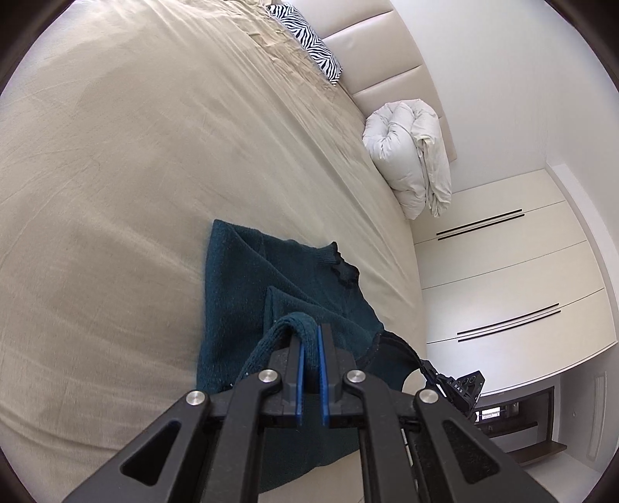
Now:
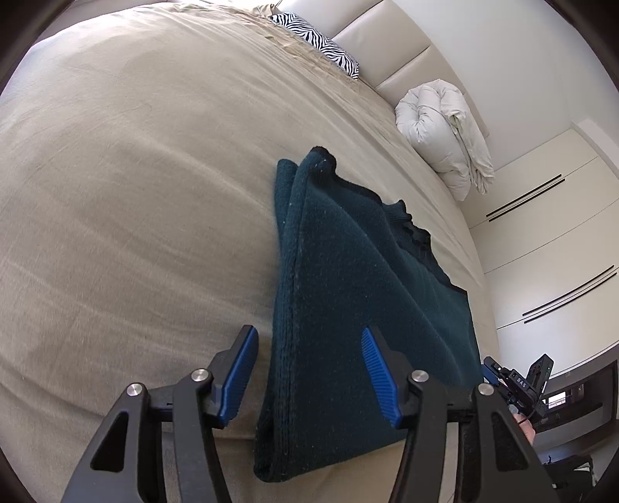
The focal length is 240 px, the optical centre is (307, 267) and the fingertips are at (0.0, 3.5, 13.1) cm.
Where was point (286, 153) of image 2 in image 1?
[225, 203]
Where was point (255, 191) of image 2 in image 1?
[189, 257]
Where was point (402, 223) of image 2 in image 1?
[330, 266]
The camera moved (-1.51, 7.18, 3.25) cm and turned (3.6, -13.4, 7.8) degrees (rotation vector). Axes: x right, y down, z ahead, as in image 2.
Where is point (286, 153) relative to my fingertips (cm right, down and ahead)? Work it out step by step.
In image 1: (225, 203)
Lens distortion: too large to triangulate
Estimated depth ≈ 21.5 cm
Right of the camera ≈ -2.0 cm
Down from the camera ≈ -11.2 cm
From the fingertips = (right, down, depth) − fingertips = (-2.0, -11.2, 21.5) − (0.0, 3.5, 13.1) = (-2.0, -14.7, 8.4) cm
If I closed now, would that point be between the fingertips? no
